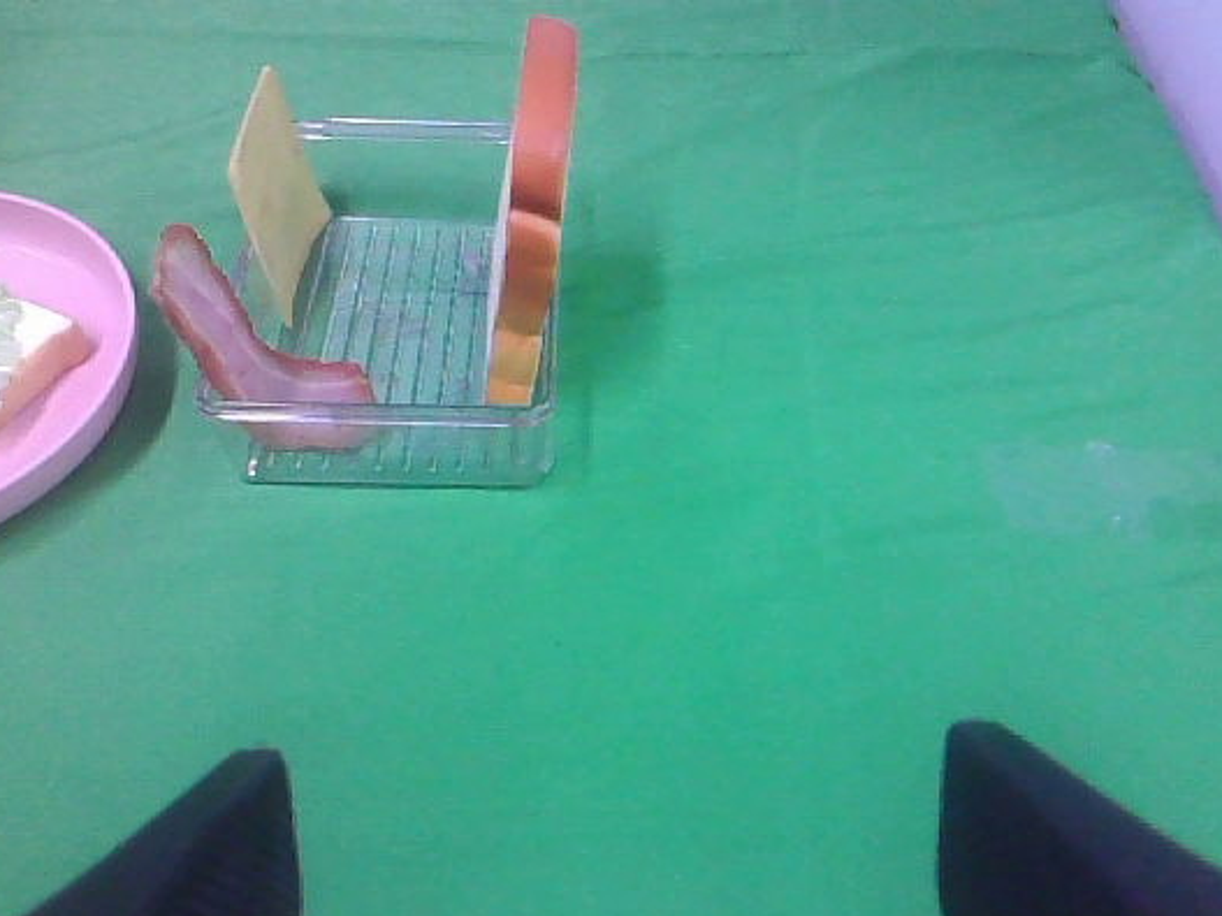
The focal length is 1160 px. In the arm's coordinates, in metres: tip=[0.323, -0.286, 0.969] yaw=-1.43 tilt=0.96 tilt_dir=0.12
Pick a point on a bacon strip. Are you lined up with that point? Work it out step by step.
Bacon strip: pixel (207, 314)
Going straight down, the gripper lands: below the picture
Gap right in the picture: about -0.134 m
Gap up in the picture: about 0.264 m
Picture right, in the arm's axes = (cos(yaw), sin(yaw)) = (cos(-1.43), sin(-1.43)) = (0.140, -0.990)
Picture up, in the arm's axes = (-sin(yaw), cos(yaw)) = (0.990, 0.140)
Move = gap right * picture right + gap up * picture up = -0.134 * (0.140, -0.990) + 0.264 * (0.990, 0.140) = (0.243, 0.170) m
New position = tip + move = (0.323, -0.286) + (0.243, 0.170) = (0.566, -0.116) m
Length of the move = sqrt(0.243^2 + 0.170^2) = 0.297 m
Lined up (within 0.02 m)? 0.297 >= 0.02, so no
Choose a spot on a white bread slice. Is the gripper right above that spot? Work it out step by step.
White bread slice: pixel (52, 342)
Going straight down, the gripper lands: below the picture
Gap right in the picture: about -0.211 m
Gap up in the picture: about 0.290 m
Picture right, in the arm's axes = (cos(yaw), sin(yaw)) = (cos(-1.43), sin(-1.43)) = (0.140, -0.990)
Picture up, in the arm's axes = (-sin(yaw), cos(yaw)) = (0.990, 0.140)
Move = gap right * picture right + gap up * picture up = -0.211 * (0.140, -0.990) + 0.290 * (0.990, 0.140) = (0.258, 0.249) m
New position = tip + move = (0.323, -0.286) + (0.258, 0.249) = (0.581, -0.037) m
Length of the move = sqrt(0.258^2 + 0.249^2) = 0.359 m
Lined up (within 0.02 m)? 0.359 >= 0.02, so no
